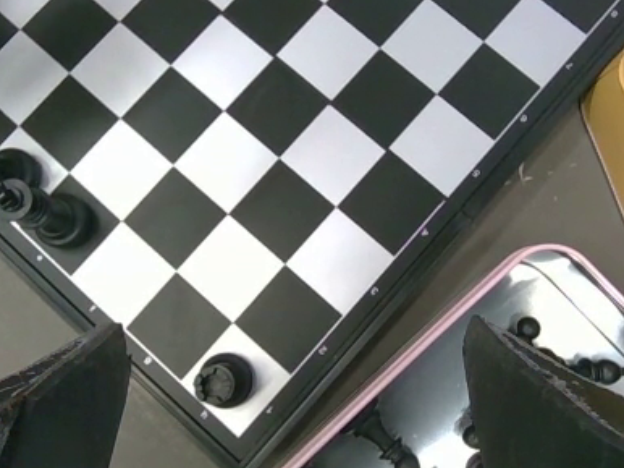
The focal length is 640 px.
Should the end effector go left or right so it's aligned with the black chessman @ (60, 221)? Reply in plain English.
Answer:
From the hand's current position, the black chessman @ (60, 221) is to the left.
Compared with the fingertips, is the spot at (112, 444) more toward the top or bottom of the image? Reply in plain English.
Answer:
The spot at (112, 444) is closer to the bottom edge than the fingertips.
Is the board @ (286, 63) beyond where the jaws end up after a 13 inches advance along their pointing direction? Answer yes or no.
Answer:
no
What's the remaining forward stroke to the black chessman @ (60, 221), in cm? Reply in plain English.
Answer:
Projected onto the approach axis, the distance from the fingertips to the black chessman @ (60, 221) comes to 10.8 centimeters.
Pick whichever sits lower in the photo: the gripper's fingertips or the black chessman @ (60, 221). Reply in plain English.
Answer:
The gripper's fingertips are lower in the photo.
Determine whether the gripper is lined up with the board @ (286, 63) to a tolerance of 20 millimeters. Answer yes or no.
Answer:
no
